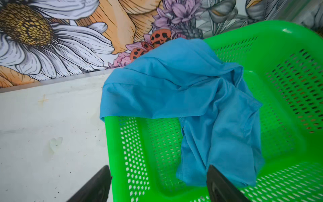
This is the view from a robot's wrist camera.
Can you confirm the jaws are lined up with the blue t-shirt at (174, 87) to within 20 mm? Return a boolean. False
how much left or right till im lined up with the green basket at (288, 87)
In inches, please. 10.6 in right.
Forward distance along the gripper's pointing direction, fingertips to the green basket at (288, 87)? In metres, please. 0.158 m.
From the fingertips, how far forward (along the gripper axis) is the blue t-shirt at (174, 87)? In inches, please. 7.0 in.
